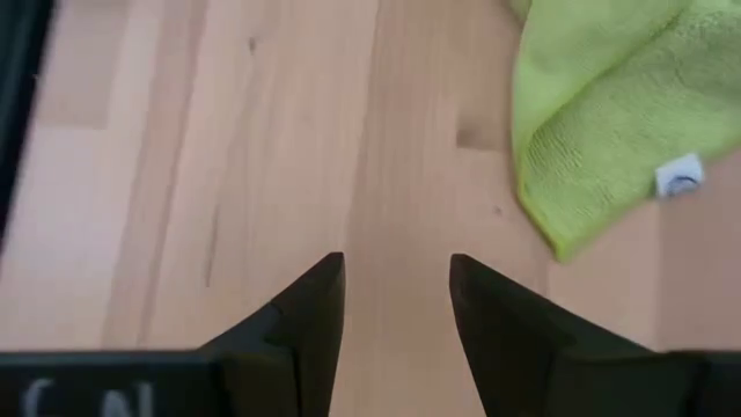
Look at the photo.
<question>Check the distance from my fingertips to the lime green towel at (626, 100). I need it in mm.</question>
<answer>About 147 mm straight-line.</answer>
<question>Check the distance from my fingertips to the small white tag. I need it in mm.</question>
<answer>About 147 mm straight-line.</answer>
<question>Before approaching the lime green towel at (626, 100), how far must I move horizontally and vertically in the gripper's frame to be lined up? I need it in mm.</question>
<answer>It's 110 mm right and 42 mm up in the gripper's frame.</answer>
